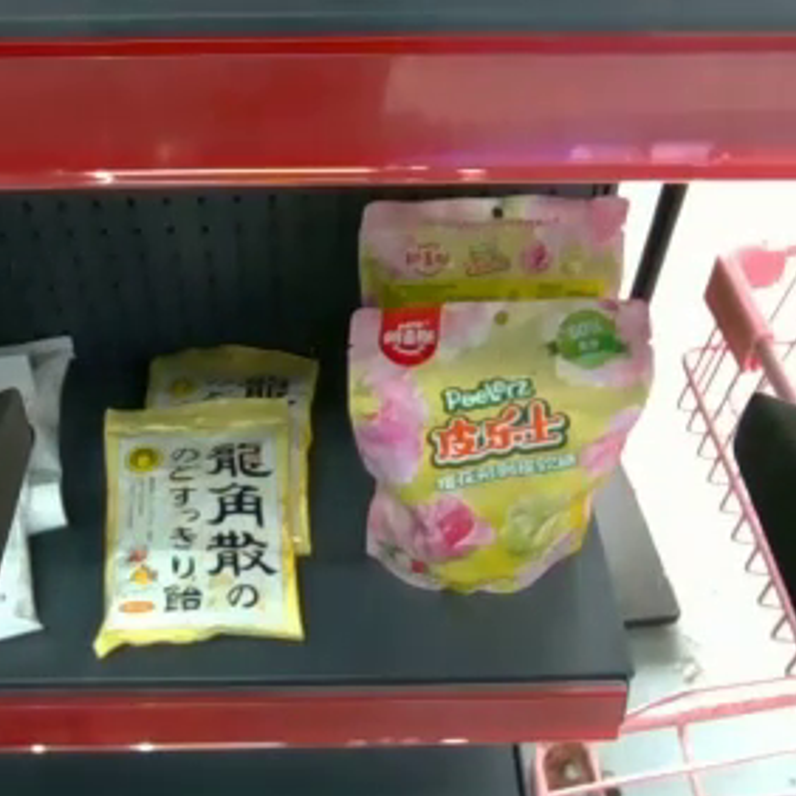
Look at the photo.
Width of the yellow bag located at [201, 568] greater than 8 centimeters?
yep
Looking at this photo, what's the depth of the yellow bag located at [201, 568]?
That's 23.6 inches.
